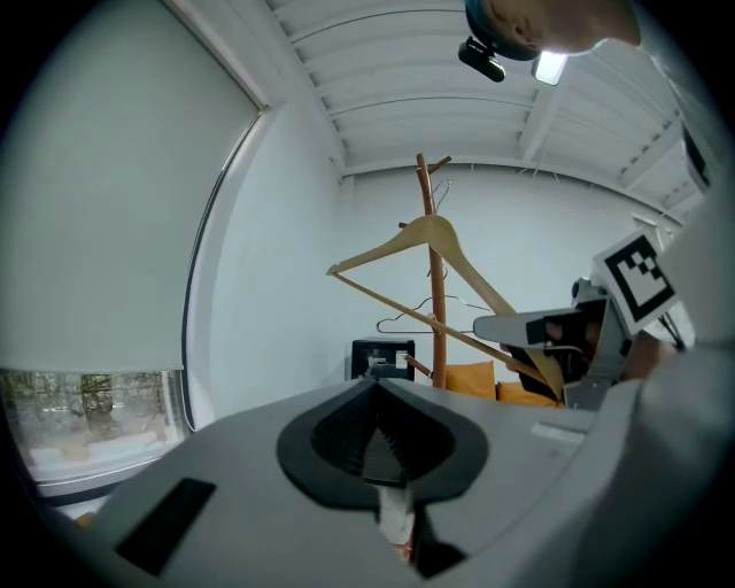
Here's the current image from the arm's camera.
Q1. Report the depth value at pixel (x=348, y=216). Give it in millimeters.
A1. 1656 millimeters

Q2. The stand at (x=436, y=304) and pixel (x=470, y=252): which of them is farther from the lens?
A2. pixel (x=470, y=252)

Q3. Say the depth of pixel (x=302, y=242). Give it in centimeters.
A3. 109.8 centimeters

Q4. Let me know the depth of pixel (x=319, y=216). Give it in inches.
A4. 51.7 inches

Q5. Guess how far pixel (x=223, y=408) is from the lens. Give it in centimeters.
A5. 49.1 centimeters

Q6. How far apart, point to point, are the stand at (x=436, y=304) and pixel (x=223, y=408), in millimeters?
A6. 868 millimeters

